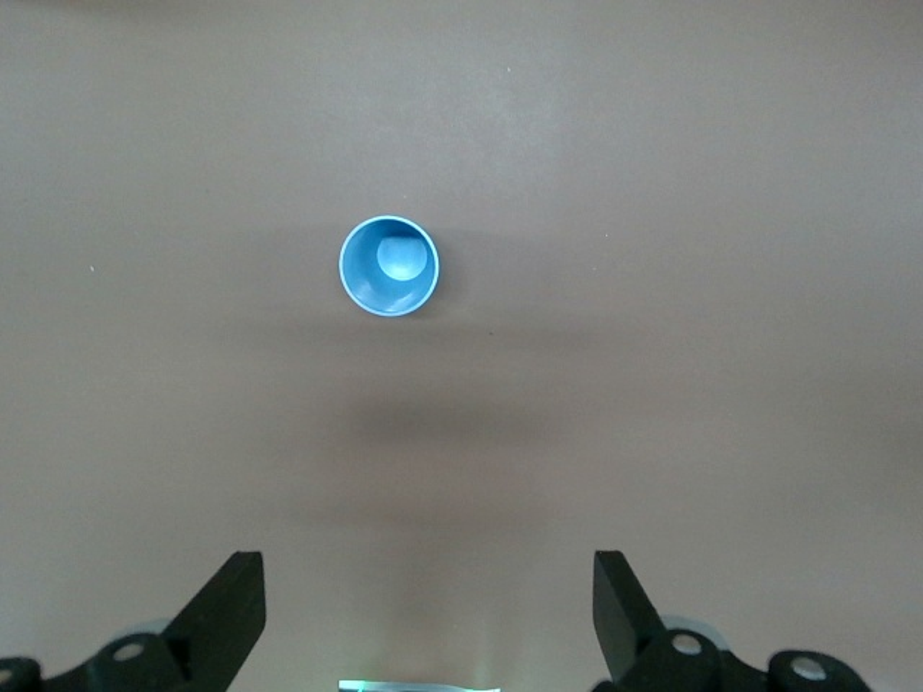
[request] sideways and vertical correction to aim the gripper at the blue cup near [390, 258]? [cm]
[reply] 6.5 left and 12.0 up
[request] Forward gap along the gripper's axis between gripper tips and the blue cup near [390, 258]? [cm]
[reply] 39.9
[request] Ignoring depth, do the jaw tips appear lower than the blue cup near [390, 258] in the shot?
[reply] yes
